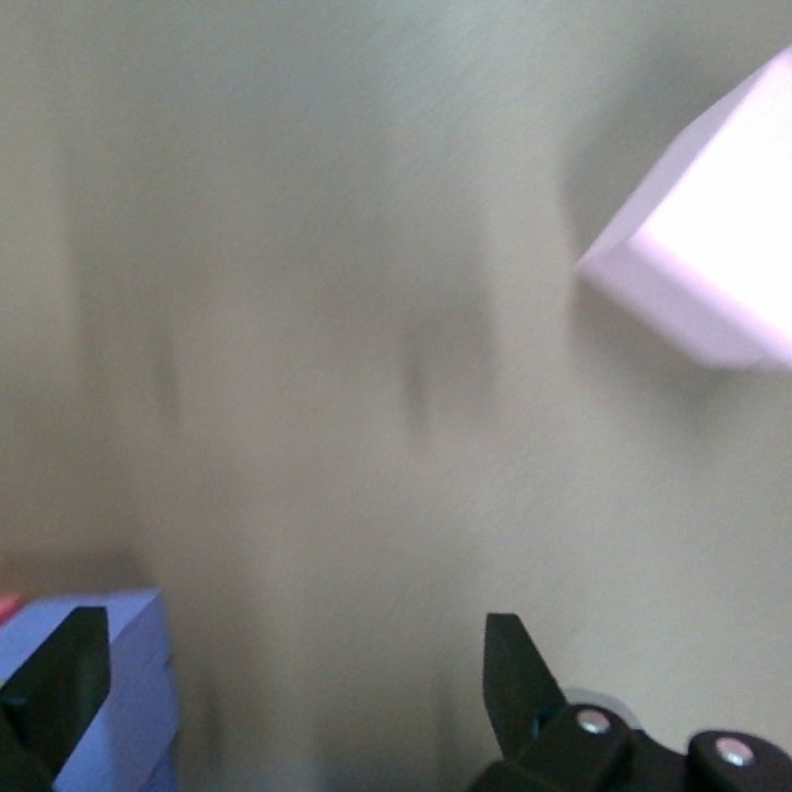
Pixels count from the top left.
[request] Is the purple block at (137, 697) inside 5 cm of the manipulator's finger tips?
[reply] no
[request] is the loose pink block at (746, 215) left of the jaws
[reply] no
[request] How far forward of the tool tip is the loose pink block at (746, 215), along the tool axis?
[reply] 1.4 cm along the approach axis.
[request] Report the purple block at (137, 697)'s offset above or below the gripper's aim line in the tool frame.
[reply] The gripper's vertical error to the purple block at (137, 697), expressed in its own frame, is 5.4 cm down.
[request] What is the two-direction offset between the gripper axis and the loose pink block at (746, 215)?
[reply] Move 11.9 cm to the right and 11.1 cm up.
